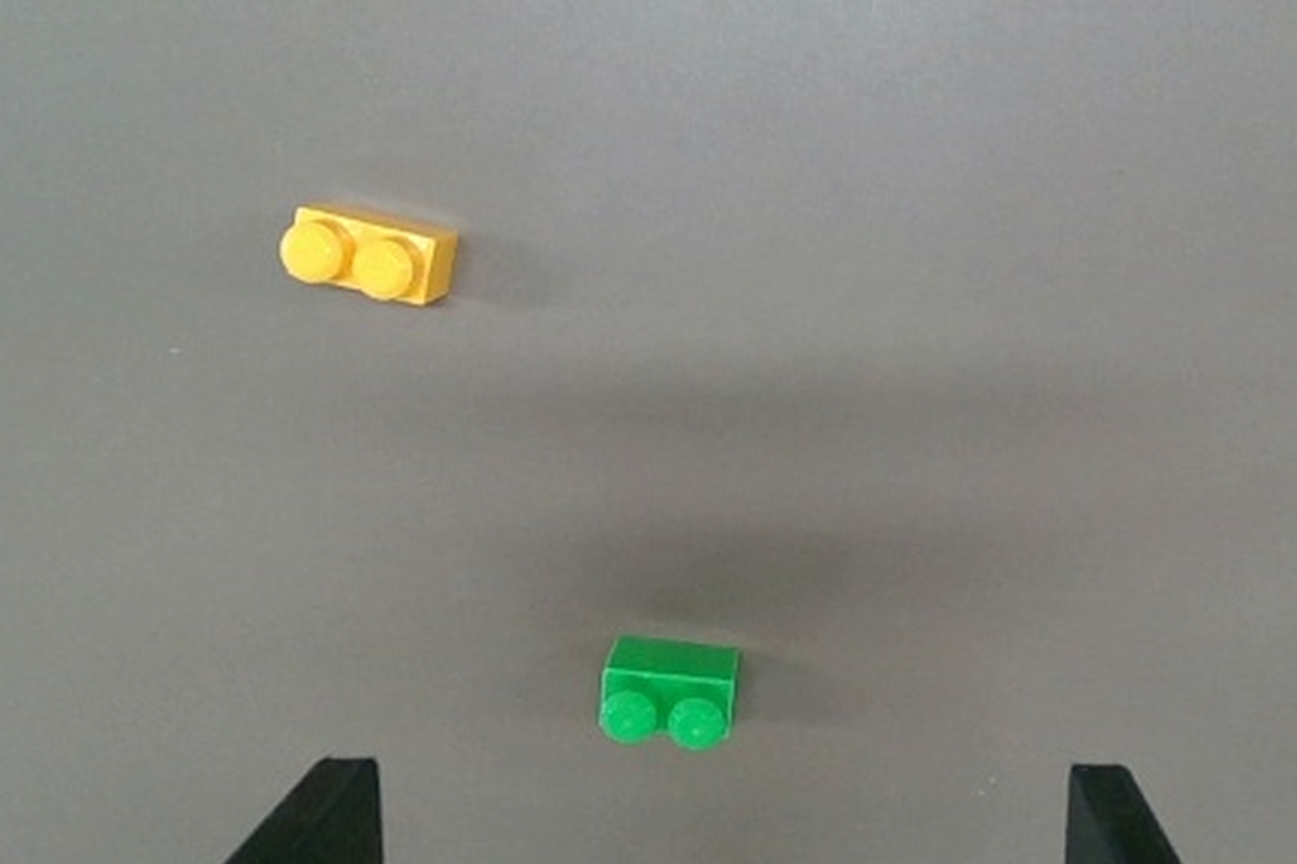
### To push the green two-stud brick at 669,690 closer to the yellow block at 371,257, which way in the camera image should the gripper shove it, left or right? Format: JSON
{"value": "left"}

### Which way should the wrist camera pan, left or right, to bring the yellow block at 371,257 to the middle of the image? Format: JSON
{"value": "left"}

